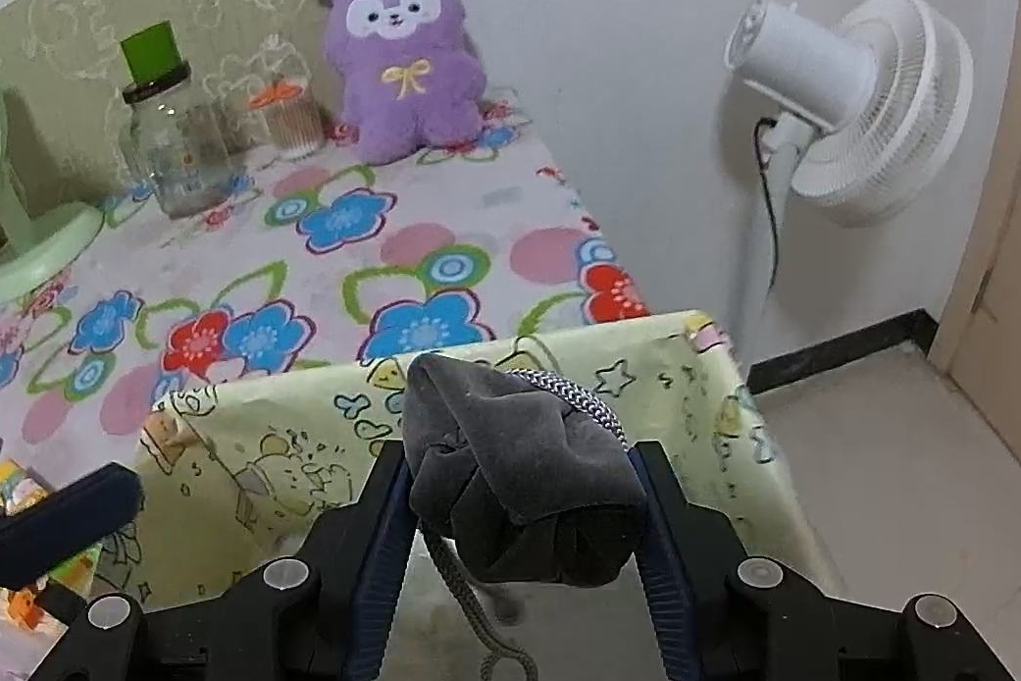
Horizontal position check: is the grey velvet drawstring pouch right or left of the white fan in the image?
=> left
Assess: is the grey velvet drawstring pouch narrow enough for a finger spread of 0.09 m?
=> Yep.
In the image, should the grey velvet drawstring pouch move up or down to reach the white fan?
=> up
